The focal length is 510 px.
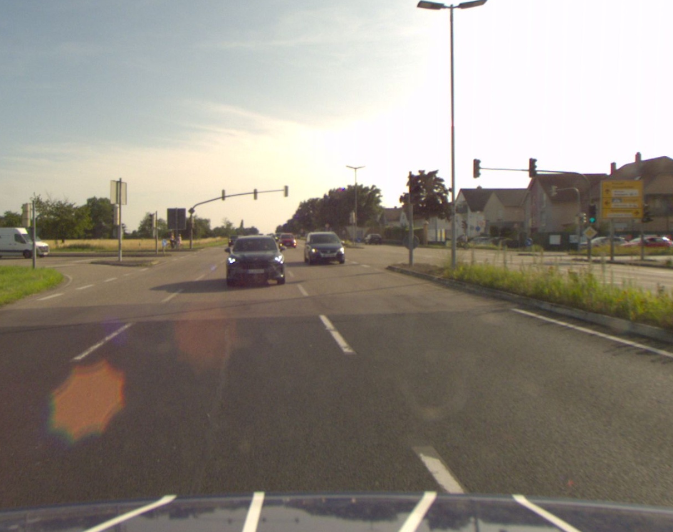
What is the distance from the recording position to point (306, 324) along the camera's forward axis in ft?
31.0

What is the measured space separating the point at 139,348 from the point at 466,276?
967 cm

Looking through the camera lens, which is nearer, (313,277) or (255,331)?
(255,331)

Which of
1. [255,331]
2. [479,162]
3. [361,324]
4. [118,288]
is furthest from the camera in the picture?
[479,162]

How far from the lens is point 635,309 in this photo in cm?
825

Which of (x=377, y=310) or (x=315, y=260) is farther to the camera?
(x=315, y=260)

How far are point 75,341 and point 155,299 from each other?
18.4 feet

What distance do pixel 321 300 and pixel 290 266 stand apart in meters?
12.9

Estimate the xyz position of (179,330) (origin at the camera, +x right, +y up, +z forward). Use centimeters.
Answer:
(-292, -117, 893)

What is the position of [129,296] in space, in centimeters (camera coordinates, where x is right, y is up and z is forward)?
(-620, -92, 1423)

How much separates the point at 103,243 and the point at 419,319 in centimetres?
5990

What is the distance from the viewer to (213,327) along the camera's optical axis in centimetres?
924

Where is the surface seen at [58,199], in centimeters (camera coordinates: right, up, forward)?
(-4199, 985, 6991)

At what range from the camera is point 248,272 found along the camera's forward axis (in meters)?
14.9

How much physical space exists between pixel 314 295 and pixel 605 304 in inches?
264

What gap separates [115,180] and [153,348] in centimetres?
2643

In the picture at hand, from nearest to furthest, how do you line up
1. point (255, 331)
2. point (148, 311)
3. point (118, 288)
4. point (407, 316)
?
point (255, 331)
point (407, 316)
point (148, 311)
point (118, 288)

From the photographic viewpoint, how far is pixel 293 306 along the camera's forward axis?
38.4ft

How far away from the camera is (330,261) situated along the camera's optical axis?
29.4 metres

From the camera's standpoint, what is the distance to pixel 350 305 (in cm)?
1163

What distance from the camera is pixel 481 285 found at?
13.3 meters

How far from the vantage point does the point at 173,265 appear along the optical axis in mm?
28432

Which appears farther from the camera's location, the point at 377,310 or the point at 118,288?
the point at 118,288
